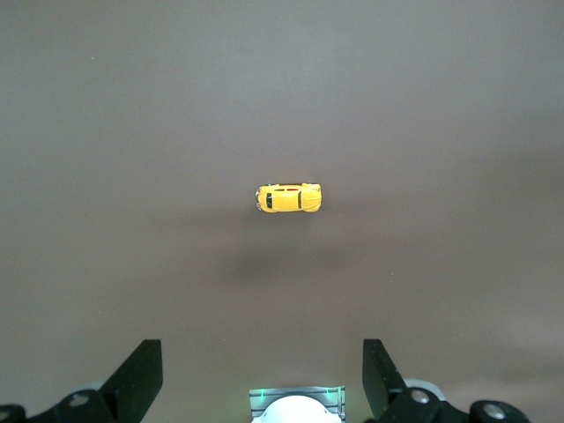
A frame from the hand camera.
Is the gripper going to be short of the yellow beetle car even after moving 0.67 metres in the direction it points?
no
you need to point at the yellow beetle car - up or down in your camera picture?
up
